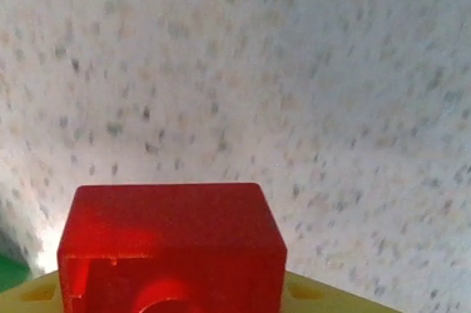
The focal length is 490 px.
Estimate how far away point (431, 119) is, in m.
0.144
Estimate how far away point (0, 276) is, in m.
0.139
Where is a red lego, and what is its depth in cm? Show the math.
Location: (170, 269)
Endpoints: (63, 297), (279, 297)
Span in the image = 279 - 63 = 216 px
Actual span: about 3.0 cm
Depth = focal length * actual span / span in the image = 490 * 3.0 / 216 = 6.8 cm
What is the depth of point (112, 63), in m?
0.138
